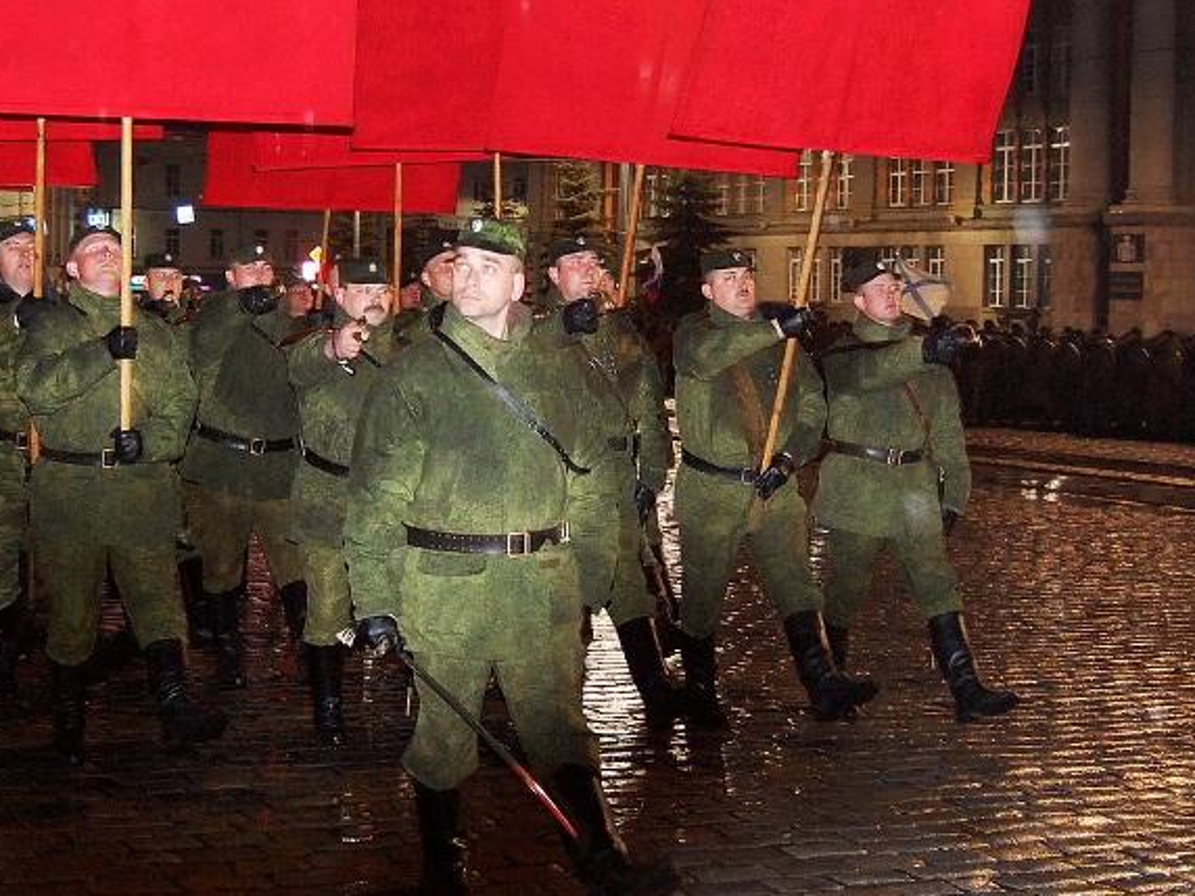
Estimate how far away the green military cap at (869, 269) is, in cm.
906.2
